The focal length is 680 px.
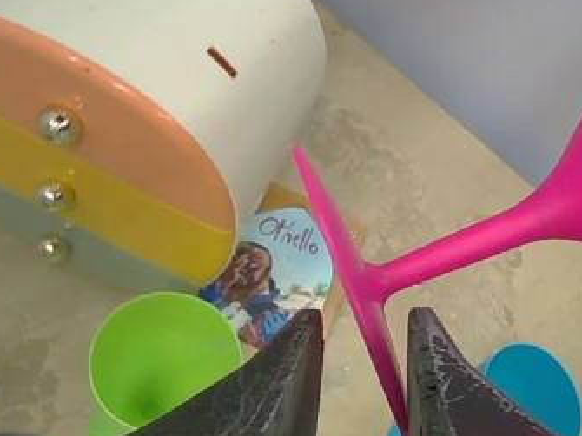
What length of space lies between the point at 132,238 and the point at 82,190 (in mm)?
48

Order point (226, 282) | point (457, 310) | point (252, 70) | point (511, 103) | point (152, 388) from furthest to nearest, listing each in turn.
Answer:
1. point (511, 103)
2. point (457, 310)
3. point (226, 282)
4. point (152, 388)
5. point (252, 70)

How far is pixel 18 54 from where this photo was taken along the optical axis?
0.383 m

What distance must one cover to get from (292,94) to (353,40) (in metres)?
0.360

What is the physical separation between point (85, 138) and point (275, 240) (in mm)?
255

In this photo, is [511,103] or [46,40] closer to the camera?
[46,40]

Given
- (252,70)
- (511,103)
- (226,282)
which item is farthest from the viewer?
(511,103)

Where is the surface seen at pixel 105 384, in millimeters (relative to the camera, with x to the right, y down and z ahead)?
(-104, 95, 408)

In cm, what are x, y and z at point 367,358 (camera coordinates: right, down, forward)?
(7.0, 12.7, 61.1)

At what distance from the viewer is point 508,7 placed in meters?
0.698

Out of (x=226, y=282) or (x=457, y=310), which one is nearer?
(x=226, y=282)

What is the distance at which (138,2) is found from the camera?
40.2cm

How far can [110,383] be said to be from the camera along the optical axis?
16.63 inches

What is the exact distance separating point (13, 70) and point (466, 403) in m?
0.367

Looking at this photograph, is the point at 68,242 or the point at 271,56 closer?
the point at 271,56

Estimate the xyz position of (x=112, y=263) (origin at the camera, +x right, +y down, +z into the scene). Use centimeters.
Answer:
(-12.9, 3.3, 52.7)

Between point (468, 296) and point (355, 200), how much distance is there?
0.151 meters

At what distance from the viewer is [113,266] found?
53.1cm

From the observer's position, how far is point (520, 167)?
2.658 feet

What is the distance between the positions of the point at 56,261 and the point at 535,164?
0.546m

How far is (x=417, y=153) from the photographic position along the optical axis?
747 mm

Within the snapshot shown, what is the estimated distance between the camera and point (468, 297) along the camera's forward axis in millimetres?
673

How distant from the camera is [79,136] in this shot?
1.361ft
